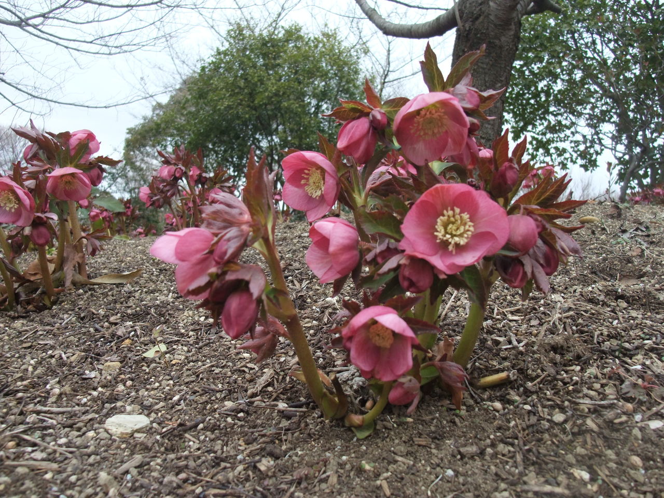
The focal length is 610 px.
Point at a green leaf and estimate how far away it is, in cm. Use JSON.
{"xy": [431, 71], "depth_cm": 39.5}
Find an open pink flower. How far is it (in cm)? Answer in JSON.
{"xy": [453, 227], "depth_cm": 35.2}
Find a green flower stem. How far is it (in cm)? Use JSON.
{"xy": [299, 334], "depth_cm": 40.7}
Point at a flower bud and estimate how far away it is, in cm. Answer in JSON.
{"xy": [358, 139], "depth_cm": 37.9}
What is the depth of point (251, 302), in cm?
34.4
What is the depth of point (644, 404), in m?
0.433
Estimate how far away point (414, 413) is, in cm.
45.5
